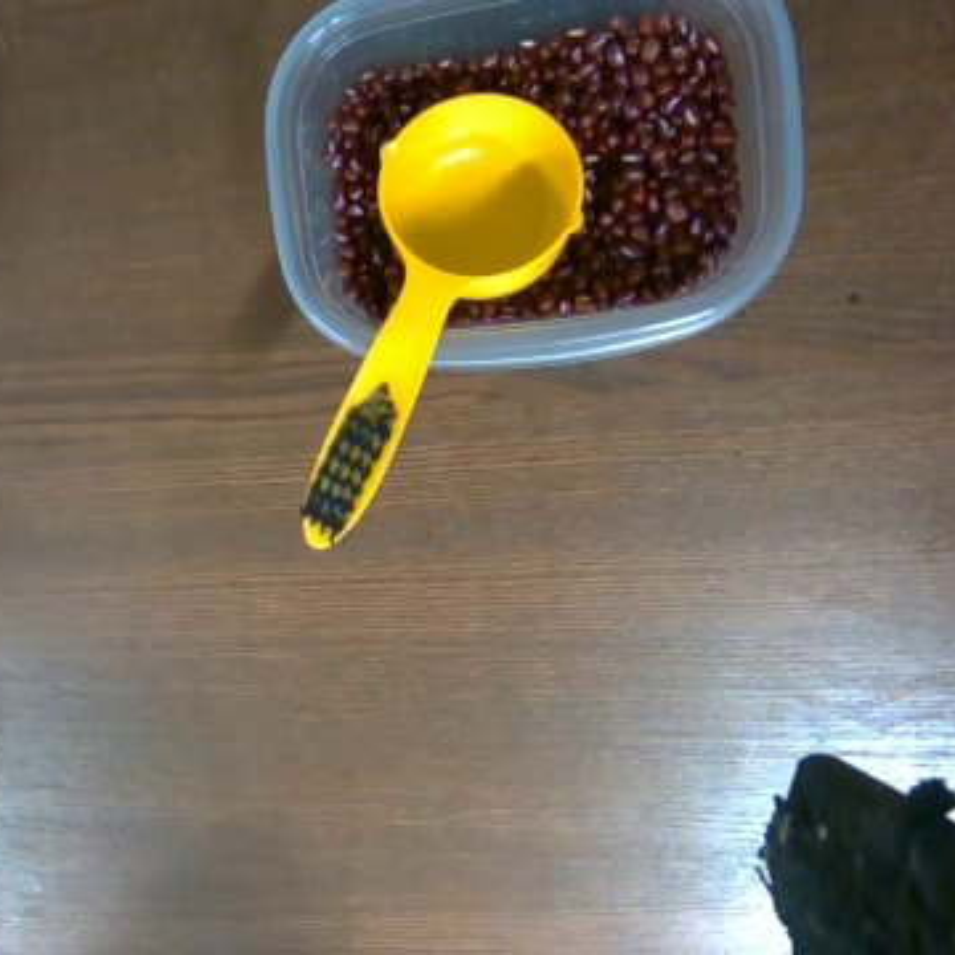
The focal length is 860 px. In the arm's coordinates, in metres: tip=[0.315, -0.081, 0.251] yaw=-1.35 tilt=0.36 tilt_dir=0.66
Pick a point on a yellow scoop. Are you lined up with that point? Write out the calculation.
Yellow scoop: at (481, 173)
Where the gripper would land: (483, 499)
Error right in the image ≈ 0.000 m
Error up in the image ≈ 0.115 m
Image right, in the arm's axes = (cos(yaw), sin(yaw)) = (cos(-1.35), sin(-1.35)) = (0.219, -0.976)
Image up, in the arm's axes = (-sin(yaw), cos(yaw)) = (0.976, 0.219)
Move = error right × image right + error up × image up = 0.000 × (0.219, -0.976) + 0.115 × (0.976, 0.219) = (0.112, 0.025) m
New position = tip + move = (0.315, -0.081) + (0.112, 0.025) = (0.427, -0.056) m
Length of the move = √(0.112² + 0.025²) = 0.115 m
Lined up (within 0.02 m)? 0.115 ≥ 0.02, so no
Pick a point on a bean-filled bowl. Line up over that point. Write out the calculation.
Bean-filled bowl: at (664, 75)
Where the gripper would land: (483, 499)
Error right in the image ≈ 0.058 m
Error up in the image ≈ 0.146 m
Image right, in the arm's axes = (cos(yaw), sin(yaw)) = (cos(-1.35), sin(-1.35)) = (0.219, -0.976)
Image up, in the arm's axes = (-sin(yaw), cos(yaw)) = (0.976, 0.219)
Move = error right × image right + error up × image up = 0.058 × (0.219, -0.976) + 0.146 × (0.976, 0.219) = (0.155, -0.025) m
New position = tip + move = (0.315, -0.081) + (0.155, -0.025) = (0.470, -0.106) m
Length of the move = √(0.155² + (-0.025)²) = 0.157 m
Already lined up (within 0.02 m)? 0.157 ≥ 0.02, so no
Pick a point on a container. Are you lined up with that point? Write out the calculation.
Container: at (335, 49)
Where the gripper would land: (483, 499)
Error right in the image ≈ -0.046 m
Error up in the image ≈ 0.152 m
Image right, in the arm's axes = (cos(yaw), sin(yaw)) = (cos(-1.35), sin(-1.35)) = (0.219, -0.976)
Image up, in the arm's axes = (-sin(yaw), cos(yaw)) = (0.976, 0.219)
Move = error right × image right + error up × image up = -0.046 × (0.219, -0.976) + 0.152 × (0.976, 0.219) = (0.138, 0.078) m
New position = tip + move = (0.315, -0.081) + (0.138, 0.078) = (0.453, -0.003) m
Length of the move = √(0.138² + 0.078²) = 0.159 m
Lined up (within 0.02 m)? 0.159 ≥ 0.02, so no
